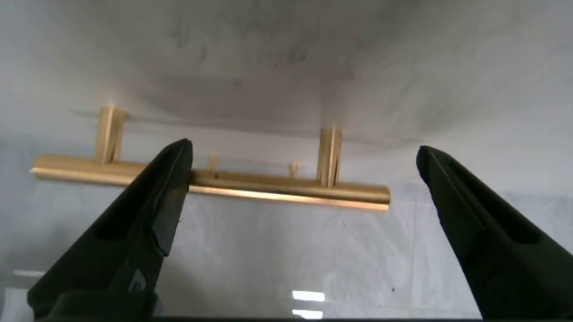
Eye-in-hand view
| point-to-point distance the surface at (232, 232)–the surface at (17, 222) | 37.9 centimetres |
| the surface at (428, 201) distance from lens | 57.5 centimetres |
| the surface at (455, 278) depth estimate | 57.2 centimetres |
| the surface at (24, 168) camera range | 52.4 centimetres |
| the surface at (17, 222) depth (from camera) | 52.3 centimetres |
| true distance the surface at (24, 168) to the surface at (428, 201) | 74.8 centimetres |
